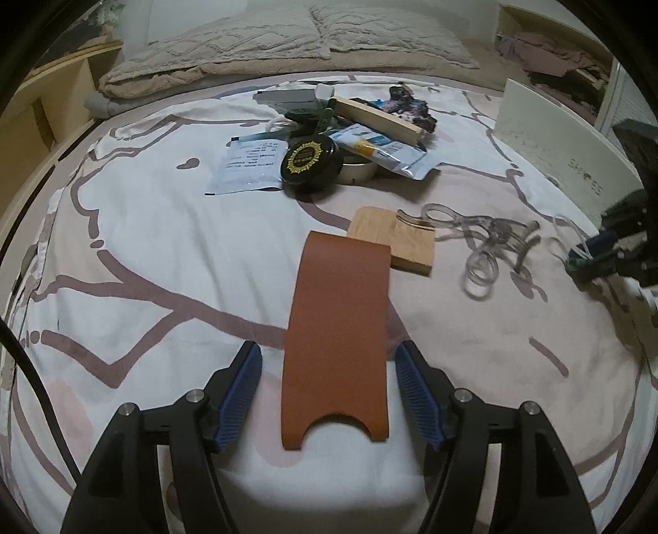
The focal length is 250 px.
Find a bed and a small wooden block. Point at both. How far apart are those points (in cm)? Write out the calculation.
Bed: pixel (165, 255), depth ~ 14.5 cm
Small wooden block: pixel (405, 238), depth ~ 14.8 cm
Difference in the image plane ~ 15.7 cm
Depth difference = 14.8 - 14.5 = 0.3 cm
Straight-line distance = sqrt(difference in the image plane**2 + depth difference**2) = sqrt(15.7**2 + 0.3**2) = 15.7 cm
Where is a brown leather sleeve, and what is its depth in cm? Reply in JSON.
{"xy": [337, 337], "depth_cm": 10.9}
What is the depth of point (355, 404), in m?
0.096
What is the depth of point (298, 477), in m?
0.078
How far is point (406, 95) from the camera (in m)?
0.239
